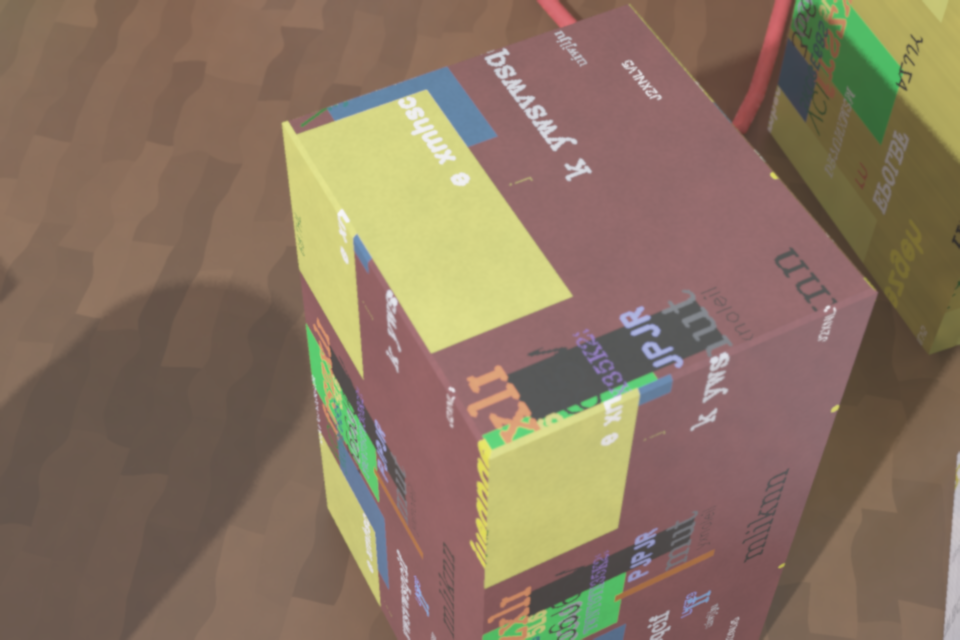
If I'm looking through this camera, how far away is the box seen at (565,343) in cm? 24.1
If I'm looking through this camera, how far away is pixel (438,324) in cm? 24.3
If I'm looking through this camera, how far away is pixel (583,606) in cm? 28.6
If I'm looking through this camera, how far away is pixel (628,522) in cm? 26.8
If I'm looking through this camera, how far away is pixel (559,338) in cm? 24.2
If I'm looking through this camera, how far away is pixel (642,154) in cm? 26.6
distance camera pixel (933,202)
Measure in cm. 37.9
